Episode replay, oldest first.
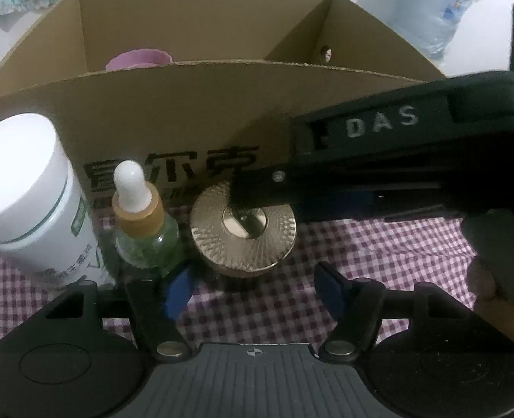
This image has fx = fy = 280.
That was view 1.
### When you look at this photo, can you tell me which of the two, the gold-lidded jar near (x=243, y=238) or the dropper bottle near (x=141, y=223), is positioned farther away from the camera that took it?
The gold-lidded jar.

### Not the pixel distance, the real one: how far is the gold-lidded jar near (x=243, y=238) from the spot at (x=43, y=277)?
3.8 inches.

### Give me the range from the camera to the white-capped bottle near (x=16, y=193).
2.5 inches.

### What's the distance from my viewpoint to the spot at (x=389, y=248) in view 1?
7.9 inches.

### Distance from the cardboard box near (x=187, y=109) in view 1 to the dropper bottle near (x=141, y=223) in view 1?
2.2 inches.

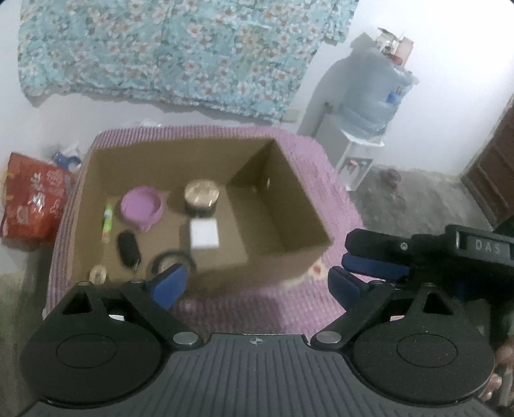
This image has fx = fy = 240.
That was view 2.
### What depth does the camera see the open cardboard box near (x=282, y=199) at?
15.1 inches.

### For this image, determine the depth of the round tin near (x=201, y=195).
14.3 inches.

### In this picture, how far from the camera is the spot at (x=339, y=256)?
15.8 inches.

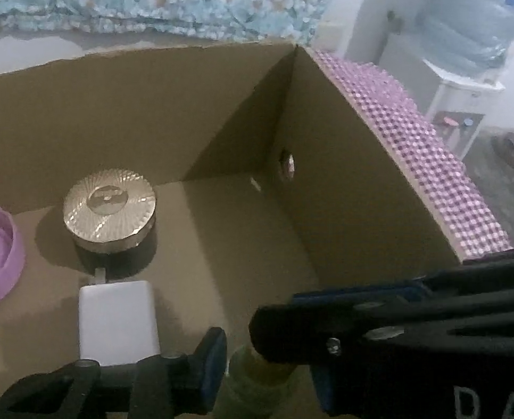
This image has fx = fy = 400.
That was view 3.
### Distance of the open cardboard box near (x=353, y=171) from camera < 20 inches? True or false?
True.

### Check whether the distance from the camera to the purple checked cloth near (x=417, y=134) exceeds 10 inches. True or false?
True.

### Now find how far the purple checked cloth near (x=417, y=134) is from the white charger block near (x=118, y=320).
12.8 inches.

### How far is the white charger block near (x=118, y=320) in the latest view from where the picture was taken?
7.4 inches.

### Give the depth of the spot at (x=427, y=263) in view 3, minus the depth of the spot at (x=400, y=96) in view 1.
3.8 inches.

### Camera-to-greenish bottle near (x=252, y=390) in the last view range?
5.2 inches.

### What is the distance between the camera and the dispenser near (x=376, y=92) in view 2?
33.1 inches.

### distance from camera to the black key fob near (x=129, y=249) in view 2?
12.1 inches.

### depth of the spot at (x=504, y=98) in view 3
48.8 inches.

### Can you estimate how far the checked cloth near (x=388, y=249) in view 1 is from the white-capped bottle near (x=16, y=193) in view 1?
8.8 inches.

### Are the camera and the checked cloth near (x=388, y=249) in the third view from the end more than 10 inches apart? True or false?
False.

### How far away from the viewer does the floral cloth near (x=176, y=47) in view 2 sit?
27.8 inches.

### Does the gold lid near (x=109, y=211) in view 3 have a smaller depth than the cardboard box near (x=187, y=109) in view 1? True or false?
False.

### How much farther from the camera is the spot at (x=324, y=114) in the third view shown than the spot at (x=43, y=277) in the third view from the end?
5.0 inches.

